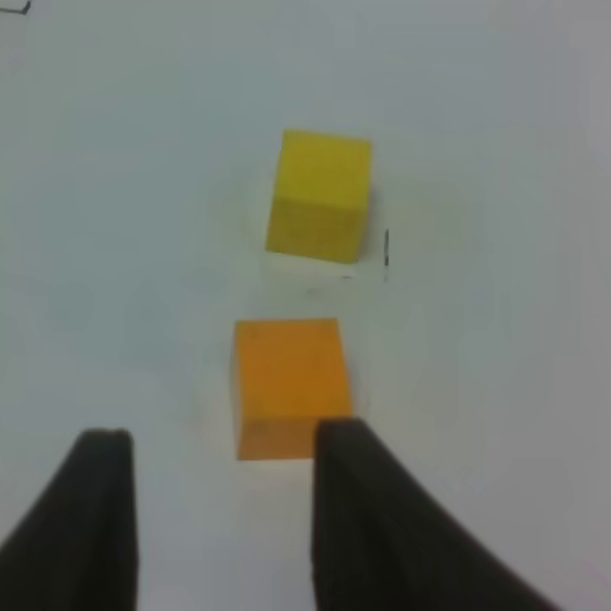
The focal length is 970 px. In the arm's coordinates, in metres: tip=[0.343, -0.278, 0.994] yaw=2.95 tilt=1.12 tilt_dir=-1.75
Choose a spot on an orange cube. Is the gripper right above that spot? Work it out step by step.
Orange cube: pixel (293, 384)
Where the gripper would land: below the image
Gap right in the image: about 0.043 m
Gap up in the image: about 0.137 m
Image right, in the arm's axes = (cos(yaw), sin(yaw)) = (cos(2.95), sin(2.95)) = (-0.982, 0.190)
Image up, in the arm's axes = (-sin(yaw), cos(yaw)) = (-0.190, -0.982)
Move = gap right * image right + gap up * image up = 0.043 * (-0.982, 0.190) + 0.137 * (-0.190, -0.982) = (-0.068, -0.126) m
New position = tip + move = (0.343, -0.278) + (-0.068, -0.126) = (0.275, -0.404) m
Length of the move = sqrt((-0.068)^2 + (-0.126)^2) = 0.143 m
Lined up (within 0.02 m)? 0.143 >= 0.02, so no
